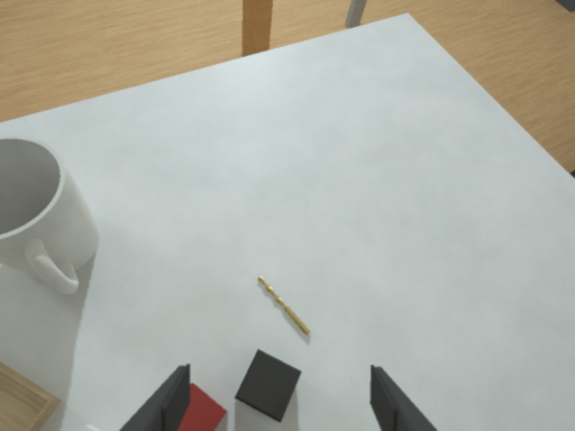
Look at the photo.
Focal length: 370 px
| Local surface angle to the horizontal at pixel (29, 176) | 86 deg |
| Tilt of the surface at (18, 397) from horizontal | 0 deg |
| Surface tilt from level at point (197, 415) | 0 deg |
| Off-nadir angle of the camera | 29 deg |
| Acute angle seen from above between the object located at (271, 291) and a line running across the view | 48 deg |
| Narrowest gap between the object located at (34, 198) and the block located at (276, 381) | 13.0 cm |
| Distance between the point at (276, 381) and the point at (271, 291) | 7.5 cm |
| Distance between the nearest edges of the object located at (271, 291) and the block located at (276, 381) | 2.9 cm |
